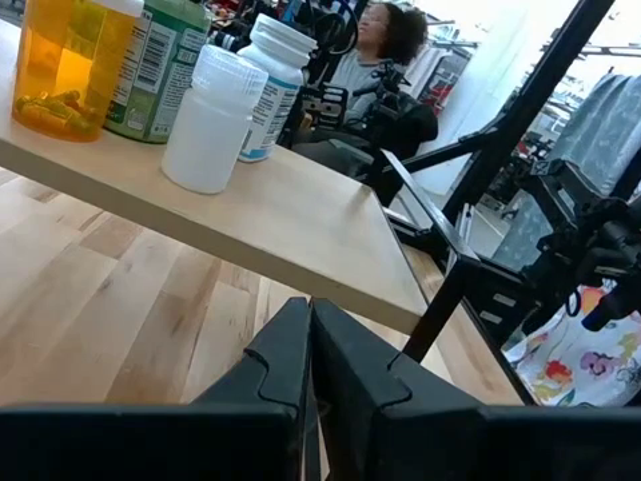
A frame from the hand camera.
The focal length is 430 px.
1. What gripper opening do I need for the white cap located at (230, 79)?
roughly 0.031 m
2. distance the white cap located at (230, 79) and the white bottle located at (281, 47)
roughly 0.079 m
